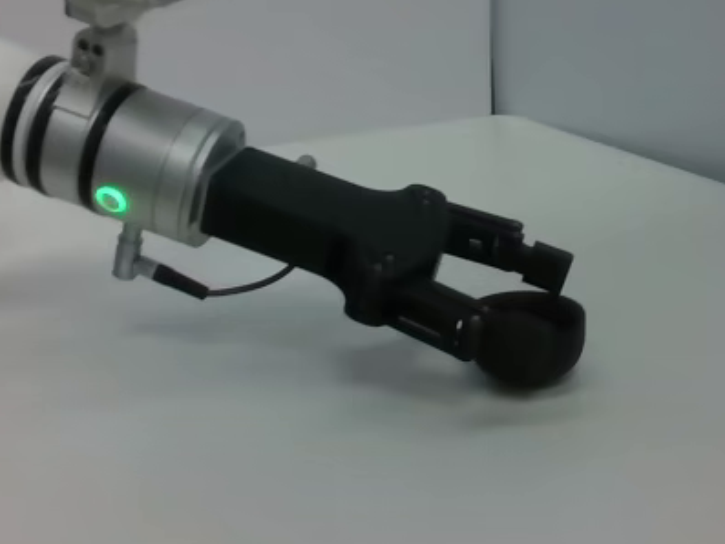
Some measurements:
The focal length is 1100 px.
Q: Which has more distance from the camera: the point at (590, 482) or the point at (220, 19)?
A: the point at (220, 19)
Q: Looking at this photo, what's the depth of the point at (700, 210)?
A: 672 mm
Q: Is the point at (539, 355) or the point at (530, 20) the nearer one?
A: the point at (539, 355)
Q: Next: depth of the point at (274, 11) minus depth of the point at (523, 512).
A: 482 mm
